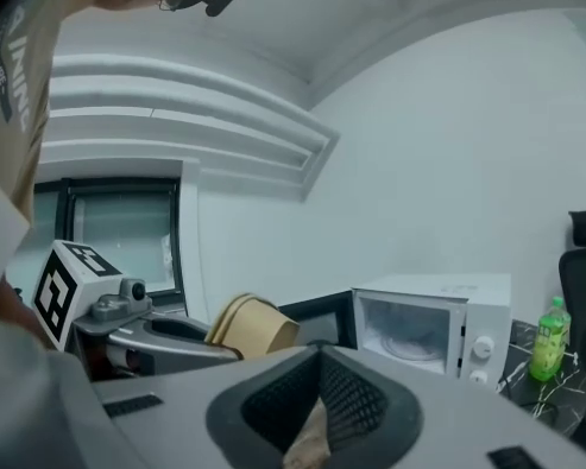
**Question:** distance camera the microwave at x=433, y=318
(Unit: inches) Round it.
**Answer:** Roughly 19in.

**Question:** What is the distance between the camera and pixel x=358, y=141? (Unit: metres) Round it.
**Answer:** 1.18m from the camera.

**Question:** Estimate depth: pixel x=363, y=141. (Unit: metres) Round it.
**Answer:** I'd estimate 1.15m.

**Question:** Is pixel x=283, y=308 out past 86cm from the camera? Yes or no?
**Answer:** no

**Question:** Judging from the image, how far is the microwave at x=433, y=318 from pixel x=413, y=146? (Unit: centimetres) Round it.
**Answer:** It's about 94cm.

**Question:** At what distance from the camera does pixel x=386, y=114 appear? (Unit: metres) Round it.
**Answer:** Around 1.00m.

